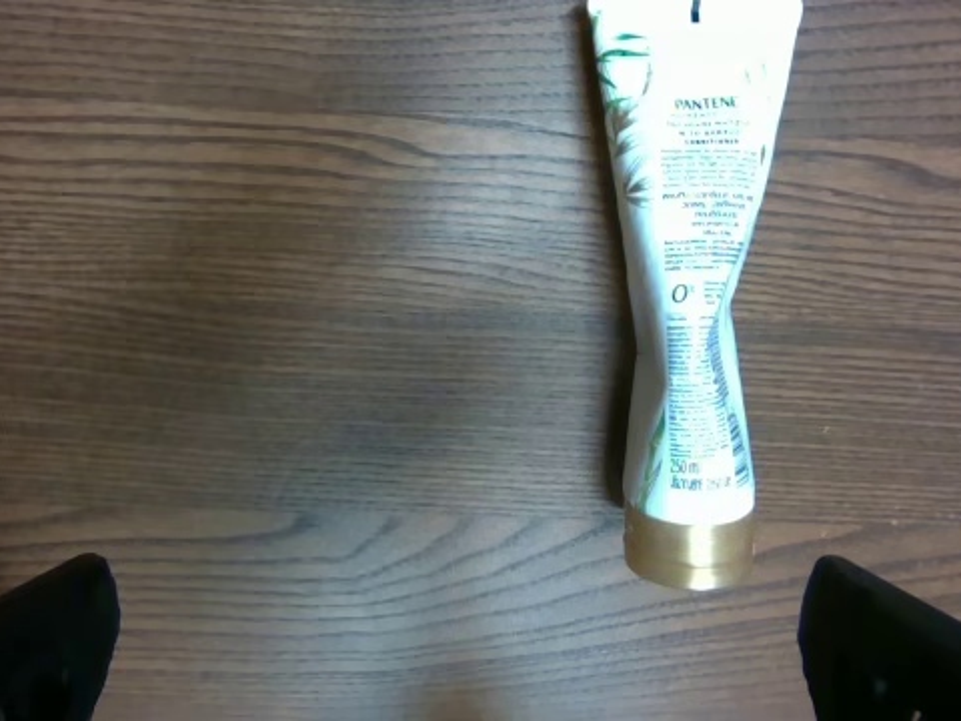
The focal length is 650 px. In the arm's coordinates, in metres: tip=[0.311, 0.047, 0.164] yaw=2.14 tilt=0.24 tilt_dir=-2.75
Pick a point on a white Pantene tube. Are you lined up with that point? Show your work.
White Pantene tube: pixel (693, 61)
Spot straight below the gripper: (429, 353)
Error right in the image ≈ 0.090 m
Error up in the image ≈ 0.107 m
Image right, in the arm's axes = (cos(yaw), sin(yaw)) = (cos(2.14), sin(2.14)) = (-0.539, 0.842)
Image up, in the arm's axes = (-sin(yaw), cos(yaw)) = (-0.842, -0.539)
Move = error right × image right + error up × image up = 0.090 × (-0.539, 0.842) + 0.107 × (-0.842, -0.539) = (-0.139, 0.018) m
Target = tip + move = (0.311, 0.047) + (-0.139, 0.018) = (0.172, 0.065) m
Distance to move = √((-0.139)² + 0.018²) = 0.140 m
Lined up (within 0.02 m)? 0.140 ≥ 0.02, so no
